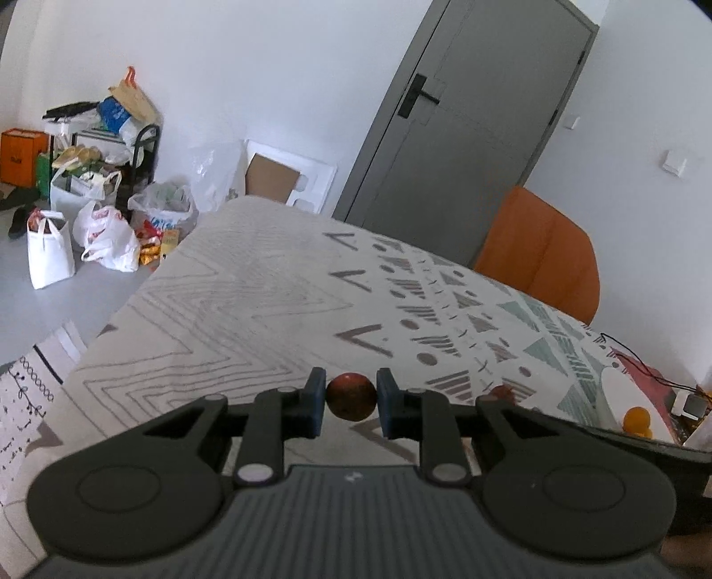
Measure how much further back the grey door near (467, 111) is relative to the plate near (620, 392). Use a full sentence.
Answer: Behind the plate near (620, 392), at a greater camera distance, sits the grey door near (467, 111), by 1.037 meters.
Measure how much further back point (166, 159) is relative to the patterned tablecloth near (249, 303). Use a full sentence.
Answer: Behind the patterned tablecloth near (249, 303), at a greater camera distance, sits point (166, 159), by 1.159 meters.
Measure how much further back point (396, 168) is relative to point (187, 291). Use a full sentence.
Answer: Behind point (187, 291), at a greater camera distance, sits point (396, 168), by 1.313 meters.
